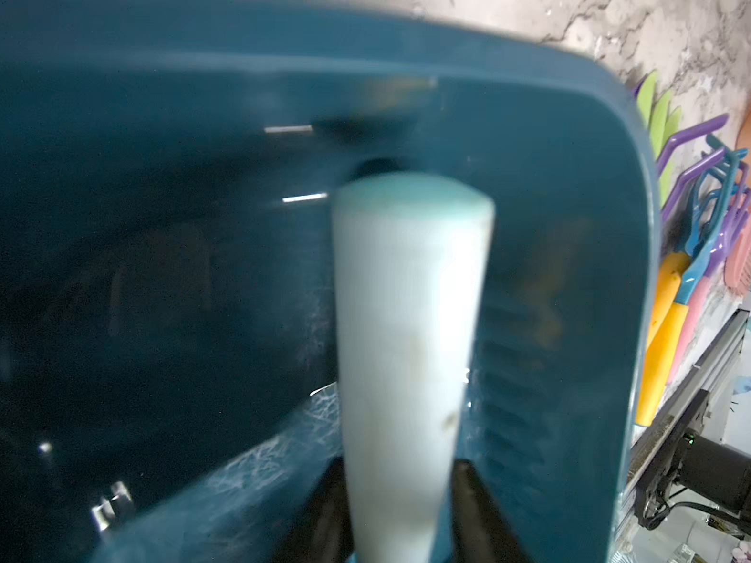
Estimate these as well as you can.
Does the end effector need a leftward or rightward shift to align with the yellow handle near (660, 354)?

right

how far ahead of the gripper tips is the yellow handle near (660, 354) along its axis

14.4 centimetres

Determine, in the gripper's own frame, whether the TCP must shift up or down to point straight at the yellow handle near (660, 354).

down

